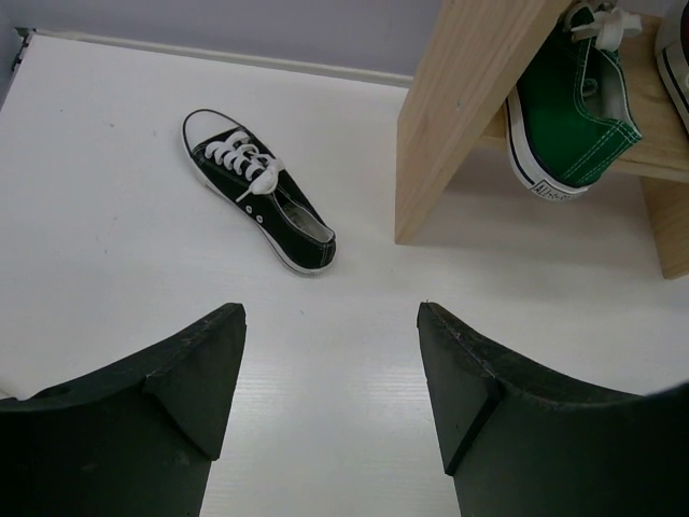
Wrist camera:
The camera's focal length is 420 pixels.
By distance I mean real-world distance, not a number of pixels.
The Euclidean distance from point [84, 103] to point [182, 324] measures 32 centimetres.
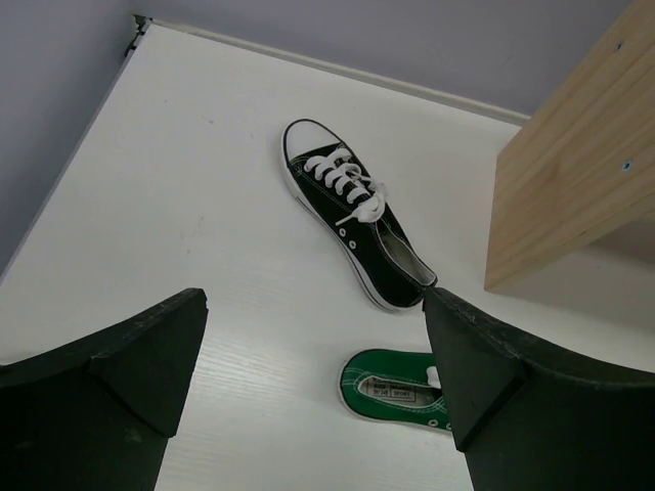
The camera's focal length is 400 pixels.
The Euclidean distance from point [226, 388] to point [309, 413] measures 8 centimetres.
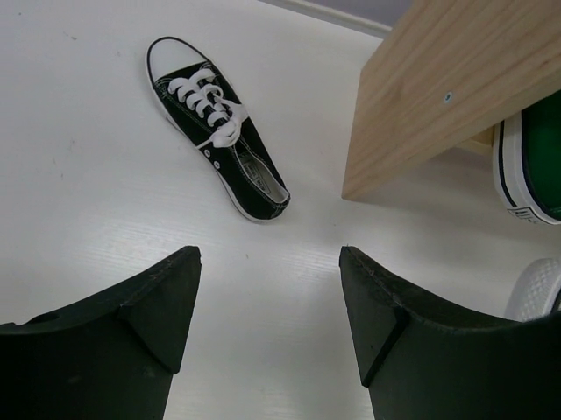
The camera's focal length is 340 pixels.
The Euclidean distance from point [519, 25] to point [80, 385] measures 27 centimetres.
